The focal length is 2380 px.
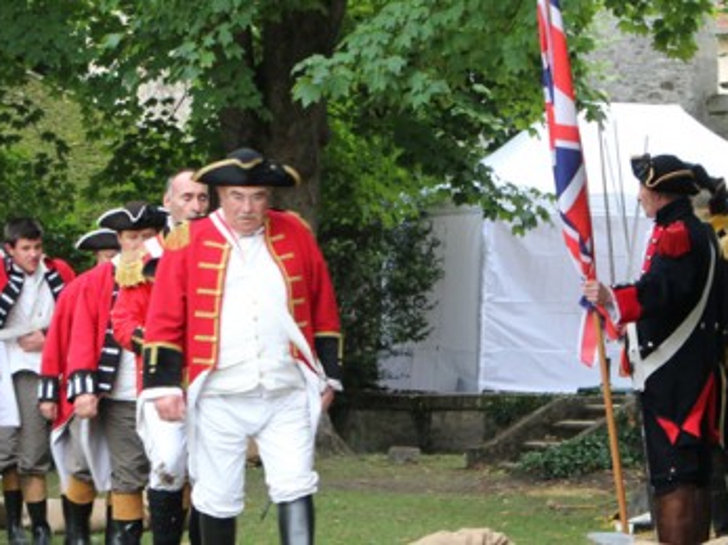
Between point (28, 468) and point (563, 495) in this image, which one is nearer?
point (28, 468)

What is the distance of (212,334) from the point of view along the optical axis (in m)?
9.20

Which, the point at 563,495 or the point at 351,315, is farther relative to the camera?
the point at 351,315

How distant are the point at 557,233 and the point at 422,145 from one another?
2885 millimetres

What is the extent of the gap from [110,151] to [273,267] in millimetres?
16208

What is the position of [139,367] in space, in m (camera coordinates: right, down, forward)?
(-1.03, 0.44, 10.99)

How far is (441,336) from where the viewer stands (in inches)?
1123

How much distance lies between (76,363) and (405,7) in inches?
262

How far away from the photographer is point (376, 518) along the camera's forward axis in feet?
52.3

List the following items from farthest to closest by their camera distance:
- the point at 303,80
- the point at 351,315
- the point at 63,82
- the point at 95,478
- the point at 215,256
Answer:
the point at 351,315, the point at 63,82, the point at 303,80, the point at 95,478, the point at 215,256

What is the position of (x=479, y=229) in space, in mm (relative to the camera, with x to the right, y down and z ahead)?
(1330, -496, 27465)

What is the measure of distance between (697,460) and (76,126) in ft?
66.3

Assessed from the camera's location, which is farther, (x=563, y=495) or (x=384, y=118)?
(x=384, y=118)

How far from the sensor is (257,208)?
9.27 m

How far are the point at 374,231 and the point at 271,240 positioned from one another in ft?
58.7

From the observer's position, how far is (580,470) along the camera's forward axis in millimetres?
19768

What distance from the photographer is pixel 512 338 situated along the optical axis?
27114mm

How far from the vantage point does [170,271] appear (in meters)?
9.36

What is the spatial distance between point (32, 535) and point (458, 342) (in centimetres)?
1506

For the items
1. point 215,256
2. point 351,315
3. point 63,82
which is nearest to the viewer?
point 215,256

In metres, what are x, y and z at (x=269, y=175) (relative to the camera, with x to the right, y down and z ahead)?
(-0.37, -0.38, 9.27)

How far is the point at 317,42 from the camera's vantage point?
22277 millimetres

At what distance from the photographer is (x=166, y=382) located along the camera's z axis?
364 inches
